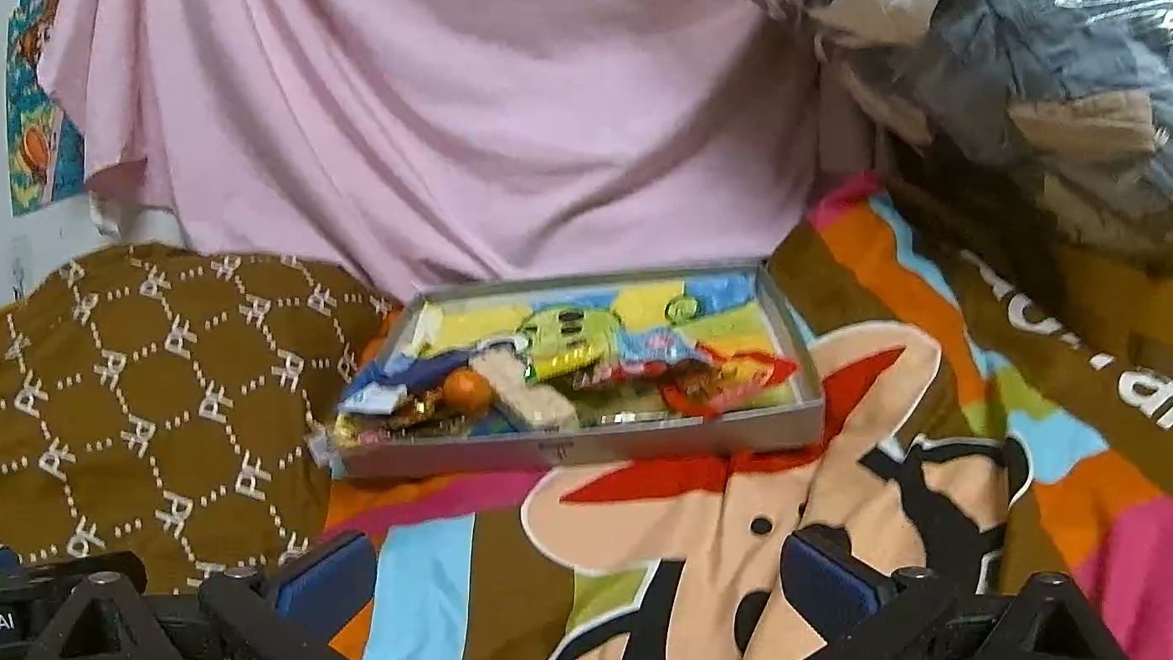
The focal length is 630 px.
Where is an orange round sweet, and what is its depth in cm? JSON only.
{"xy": [466, 391], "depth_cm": 46.1}
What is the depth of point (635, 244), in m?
0.647
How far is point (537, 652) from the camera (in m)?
0.337
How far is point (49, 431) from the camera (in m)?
0.356
